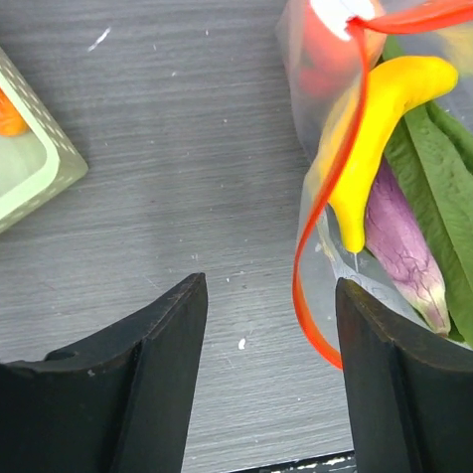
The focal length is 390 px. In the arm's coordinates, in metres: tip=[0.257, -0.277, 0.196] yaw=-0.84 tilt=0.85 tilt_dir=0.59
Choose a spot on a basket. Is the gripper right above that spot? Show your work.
Basket: at (9, 176)
Spot straight below the gripper: (238, 250)
Offset right in the picture ≈ -0.177 m
Offset up in the picture ≈ 0.058 m
Picture right, in the arm's axes = (cos(yaw), sin(yaw)) = (cos(-0.84), sin(-0.84)) = (0.667, -0.745)
Picture up, in the arm's axes = (-sin(yaw), cos(yaw)) = (0.745, 0.667)
Move = offset right × picture right + offset up × picture up = -0.177 × (0.667, -0.745) + 0.058 × (0.745, 0.667) = (-0.075, 0.171) m
Target = tip + move = (0.257, -0.277) + (-0.075, 0.171) = (0.182, -0.106) m
Length of the move = √((-0.075)² + 0.171²) = 0.187 m
Lined up (within 0.02 m)? 0.187 ≥ 0.02, so no
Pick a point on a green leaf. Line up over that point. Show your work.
Green leaf: at (455, 214)
Spot straight below the gripper: (238, 250)
Offset right in the picture ≈ 0.122 m
Offset up in the picture ≈ 0.030 m
Picture right, in the arm's axes = (cos(yaw), sin(yaw)) = (cos(-0.84), sin(-0.84)) = (0.667, -0.745)
Picture up, in the arm's axes = (-sin(yaw), cos(yaw)) = (0.745, 0.667)
Move = offset right × picture right + offset up × picture up = 0.122 × (0.667, -0.745) + 0.030 × (0.745, 0.667) = (0.104, -0.071) m
Target = tip + move = (0.257, -0.277) + (0.104, -0.071) = (0.361, -0.348) m
Length of the move = √(0.104² + (-0.071)²) = 0.126 m
Lined up before the move (within 0.02 m)? 0.126 ≥ 0.02, so no
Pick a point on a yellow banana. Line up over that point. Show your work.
Yellow banana: at (404, 81)
Spot straight below the gripper: (238, 250)
Offset right in the picture ≈ 0.089 m
Offset up in the picture ≈ 0.107 m
Picture right, in the arm's axes = (cos(yaw), sin(yaw)) = (cos(-0.84), sin(-0.84)) = (0.667, -0.745)
Picture up, in the arm's axes = (-sin(yaw), cos(yaw)) = (0.745, 0.667)
Move = offset right × picture right + offset up × picture up = 0.089 × (0.667, -0.745) + 0.107 × (0.745, 0.667) = (0.139, 0.005) m
Target = tip + move = (0.257, -0.277) + (0.139, 0.005) = (0.396, -0.272) m
Length of the move = √(0.139² + 0.005²) = 0.139 m
Lined up before the move (within 0.02 m)? 0.139 ≥ 0.02, so no
